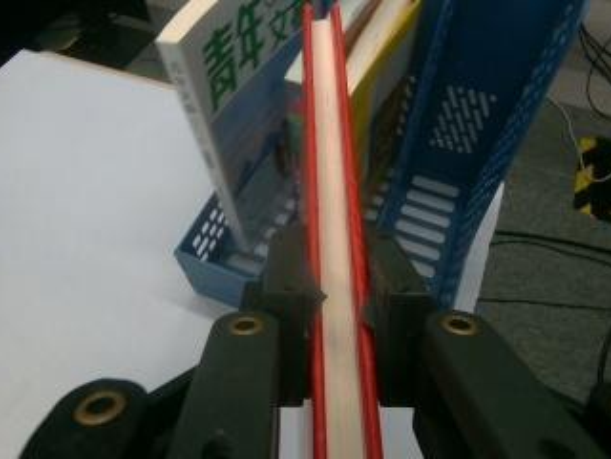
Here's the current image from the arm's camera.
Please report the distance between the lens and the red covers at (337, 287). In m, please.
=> ~0.091 m
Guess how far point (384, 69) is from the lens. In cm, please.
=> ~34.4 cm
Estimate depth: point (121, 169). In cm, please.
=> ~54.6 cm
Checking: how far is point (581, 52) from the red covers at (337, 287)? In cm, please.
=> ~194.8 cm
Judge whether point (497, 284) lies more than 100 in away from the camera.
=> no
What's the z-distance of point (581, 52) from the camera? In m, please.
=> ~1.593 m
